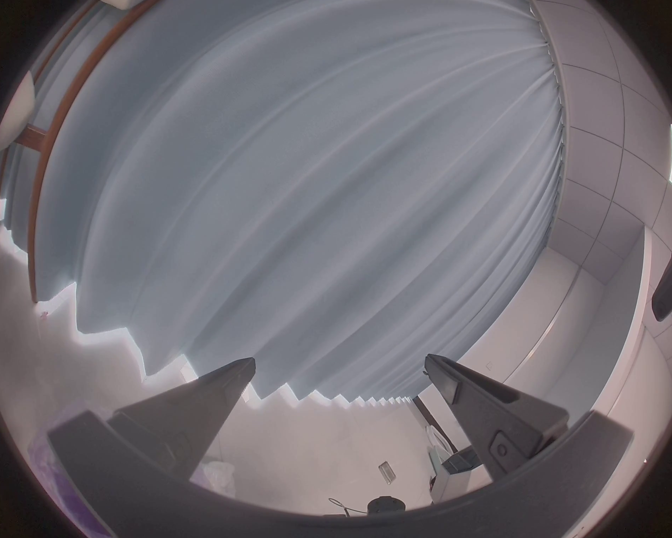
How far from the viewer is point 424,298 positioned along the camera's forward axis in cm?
60.7

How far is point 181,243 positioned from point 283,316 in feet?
0.814

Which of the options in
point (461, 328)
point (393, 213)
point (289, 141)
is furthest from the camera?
point (461, 328)

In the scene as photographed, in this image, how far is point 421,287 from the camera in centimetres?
59.4

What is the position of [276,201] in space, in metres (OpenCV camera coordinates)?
(-0.086, -0.097, 0.245)

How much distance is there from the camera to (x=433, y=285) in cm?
60.0

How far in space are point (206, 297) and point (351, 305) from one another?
35.5 cm

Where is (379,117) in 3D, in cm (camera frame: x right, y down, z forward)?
(6.8, -23.8, 23.3)

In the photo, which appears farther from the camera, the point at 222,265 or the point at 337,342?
the point at 337,342

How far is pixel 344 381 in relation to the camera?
0.776 m

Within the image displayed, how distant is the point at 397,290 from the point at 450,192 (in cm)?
33.5

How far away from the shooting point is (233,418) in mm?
417

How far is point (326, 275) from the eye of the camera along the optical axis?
362 millimetres

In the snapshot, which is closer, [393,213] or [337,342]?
[393,213]

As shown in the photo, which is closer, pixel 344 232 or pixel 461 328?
pixel 344 232

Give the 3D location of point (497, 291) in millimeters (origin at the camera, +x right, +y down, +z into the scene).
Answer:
(1212, 170, 1083)

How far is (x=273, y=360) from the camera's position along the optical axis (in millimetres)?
535

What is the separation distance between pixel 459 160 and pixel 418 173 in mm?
122

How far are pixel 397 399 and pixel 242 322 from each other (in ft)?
5.453

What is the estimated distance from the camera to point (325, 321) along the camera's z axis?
1.689 feet

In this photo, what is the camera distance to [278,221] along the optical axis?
13.22 inches

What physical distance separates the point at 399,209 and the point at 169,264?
466 millimetres

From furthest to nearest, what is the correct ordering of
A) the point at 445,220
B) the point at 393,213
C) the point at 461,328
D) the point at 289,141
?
the point at 461,328 > the point at 445,220 > the point at 393,213 > the point at 289,141
